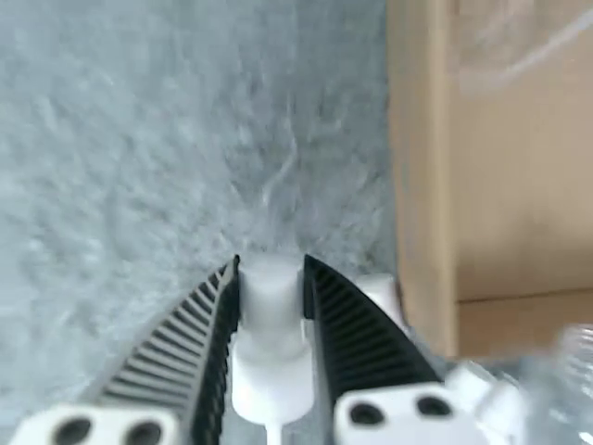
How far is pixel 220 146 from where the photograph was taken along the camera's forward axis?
188mm

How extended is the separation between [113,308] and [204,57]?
12.2 cm

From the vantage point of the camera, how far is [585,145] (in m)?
0.202

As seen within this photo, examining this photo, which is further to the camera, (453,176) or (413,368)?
(453,176)

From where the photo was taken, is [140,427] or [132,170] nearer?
[140,427]

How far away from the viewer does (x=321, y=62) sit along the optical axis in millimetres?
184

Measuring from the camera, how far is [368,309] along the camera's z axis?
110 millimetres

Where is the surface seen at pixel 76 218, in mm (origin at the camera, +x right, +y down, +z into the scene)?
(-100, -3, 192)

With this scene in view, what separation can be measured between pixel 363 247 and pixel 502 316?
69 millimetres

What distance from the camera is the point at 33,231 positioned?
194 millimetres

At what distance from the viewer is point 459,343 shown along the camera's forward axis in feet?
0.555

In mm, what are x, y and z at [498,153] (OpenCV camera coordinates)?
(98, -35, 203)

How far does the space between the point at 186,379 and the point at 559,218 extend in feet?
0.634

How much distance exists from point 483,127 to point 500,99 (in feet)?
0.050

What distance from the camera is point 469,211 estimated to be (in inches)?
8.00

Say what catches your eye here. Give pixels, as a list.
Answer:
- cardboard box [422,185]

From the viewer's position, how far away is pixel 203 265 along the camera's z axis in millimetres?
194
